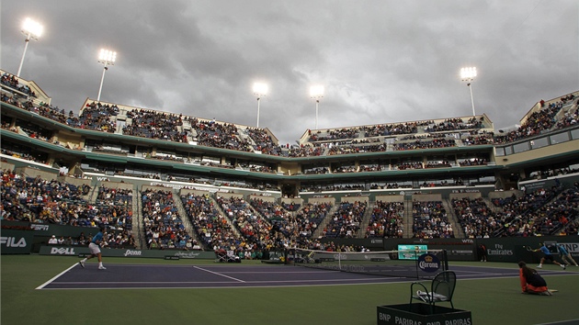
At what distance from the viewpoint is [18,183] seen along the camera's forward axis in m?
31.4

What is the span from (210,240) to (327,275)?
20.3m

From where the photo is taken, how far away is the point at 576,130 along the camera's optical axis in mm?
38156

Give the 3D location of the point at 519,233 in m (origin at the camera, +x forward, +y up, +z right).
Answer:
(32.44, -6.72, 21.72)

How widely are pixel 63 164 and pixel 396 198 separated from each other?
149 ft

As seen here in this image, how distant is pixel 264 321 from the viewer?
685cm

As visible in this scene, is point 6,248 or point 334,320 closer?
point 334,320

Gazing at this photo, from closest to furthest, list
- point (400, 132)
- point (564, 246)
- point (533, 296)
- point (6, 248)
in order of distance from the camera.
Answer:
point (533, 296)
point (6, 248)
point (564, 246)
point (400, 132)

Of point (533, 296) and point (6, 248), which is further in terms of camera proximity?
point (6, 248)

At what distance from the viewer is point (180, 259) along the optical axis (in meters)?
30.1

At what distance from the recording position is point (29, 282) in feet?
36.0

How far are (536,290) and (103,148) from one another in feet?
162

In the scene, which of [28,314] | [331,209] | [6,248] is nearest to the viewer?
[28,314]

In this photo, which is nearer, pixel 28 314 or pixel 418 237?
pixel 28 314

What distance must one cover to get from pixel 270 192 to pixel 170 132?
709 inches

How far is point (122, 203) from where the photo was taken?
3919 centimetres

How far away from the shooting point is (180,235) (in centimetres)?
3503

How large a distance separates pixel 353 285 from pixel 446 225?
29.2 meters

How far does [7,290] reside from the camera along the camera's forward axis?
9148mm

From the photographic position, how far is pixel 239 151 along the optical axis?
53.8 m

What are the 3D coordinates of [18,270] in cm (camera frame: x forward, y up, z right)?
(1391, -437, -1095)

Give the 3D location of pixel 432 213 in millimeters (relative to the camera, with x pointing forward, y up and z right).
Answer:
(42281, -6272, 17572)

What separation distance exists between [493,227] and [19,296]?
3977 cm
